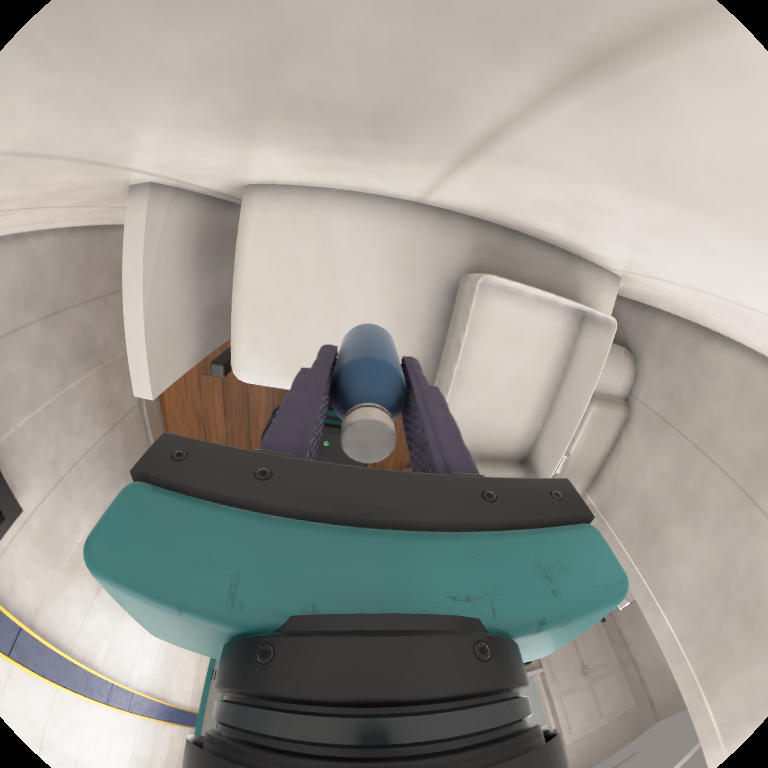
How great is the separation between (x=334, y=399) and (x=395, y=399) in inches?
1.28

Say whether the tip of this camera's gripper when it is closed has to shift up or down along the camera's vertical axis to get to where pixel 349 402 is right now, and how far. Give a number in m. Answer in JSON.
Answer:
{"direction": "down", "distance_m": 0.021}

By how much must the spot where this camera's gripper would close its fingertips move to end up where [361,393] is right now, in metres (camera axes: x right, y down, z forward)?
(0.000, 0.016, -0.061)

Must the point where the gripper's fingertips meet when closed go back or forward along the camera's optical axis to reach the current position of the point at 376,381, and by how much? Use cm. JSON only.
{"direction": "back", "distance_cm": 5.6}

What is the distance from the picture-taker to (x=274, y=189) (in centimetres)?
31.1

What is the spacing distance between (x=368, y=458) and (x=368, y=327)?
4.62 inches

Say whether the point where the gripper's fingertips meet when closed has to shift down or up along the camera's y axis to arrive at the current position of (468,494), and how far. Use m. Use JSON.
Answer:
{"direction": "down", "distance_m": 0.041}

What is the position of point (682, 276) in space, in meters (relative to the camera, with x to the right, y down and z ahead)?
(0.301, -0.108, 0.190)

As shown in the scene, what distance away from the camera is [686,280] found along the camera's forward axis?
0.193m

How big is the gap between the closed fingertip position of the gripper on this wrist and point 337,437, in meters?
1.071

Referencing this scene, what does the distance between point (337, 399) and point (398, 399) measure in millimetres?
32

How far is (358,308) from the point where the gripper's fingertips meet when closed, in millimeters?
196

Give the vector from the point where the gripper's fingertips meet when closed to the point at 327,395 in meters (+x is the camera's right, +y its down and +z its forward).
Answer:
(-0.018, 0.017, -0.053)

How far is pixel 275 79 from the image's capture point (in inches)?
2.97

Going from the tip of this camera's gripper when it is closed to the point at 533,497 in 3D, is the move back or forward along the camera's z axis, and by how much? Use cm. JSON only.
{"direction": "back", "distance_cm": 13.1}

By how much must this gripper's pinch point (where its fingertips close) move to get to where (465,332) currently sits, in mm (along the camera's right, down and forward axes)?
(99, -44, 113)

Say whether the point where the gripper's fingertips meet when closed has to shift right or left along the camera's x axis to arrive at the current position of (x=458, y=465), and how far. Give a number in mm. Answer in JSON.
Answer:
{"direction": "right", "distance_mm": 37}

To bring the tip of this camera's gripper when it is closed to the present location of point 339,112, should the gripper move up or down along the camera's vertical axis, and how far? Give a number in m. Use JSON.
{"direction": "up", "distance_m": 0.125}

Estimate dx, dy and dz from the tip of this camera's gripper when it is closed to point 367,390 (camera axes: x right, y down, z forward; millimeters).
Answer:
(3, 15, -60)

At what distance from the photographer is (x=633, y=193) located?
102 mm
